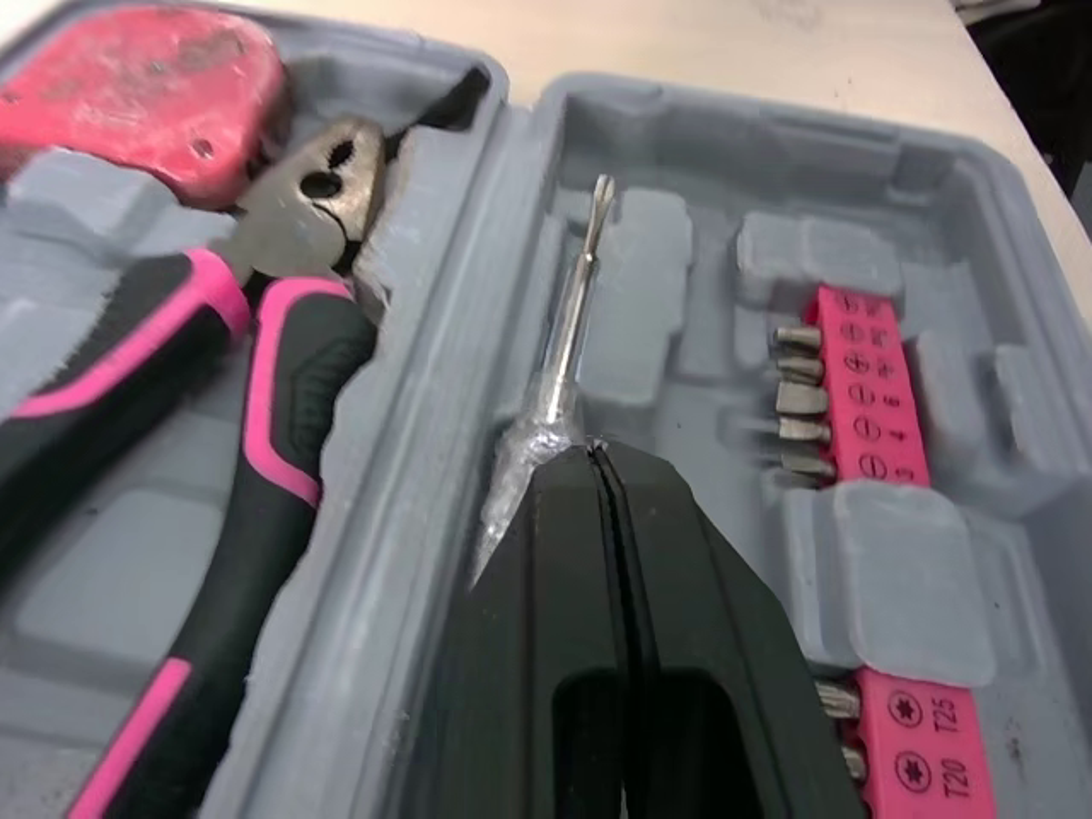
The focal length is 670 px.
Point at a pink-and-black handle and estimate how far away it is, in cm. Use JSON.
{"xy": [176, 311], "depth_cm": 11.5}
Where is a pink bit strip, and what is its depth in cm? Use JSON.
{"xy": [210, 285], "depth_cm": 11.9}
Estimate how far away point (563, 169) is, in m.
0.168
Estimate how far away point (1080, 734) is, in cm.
10.2
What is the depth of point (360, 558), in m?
0.092
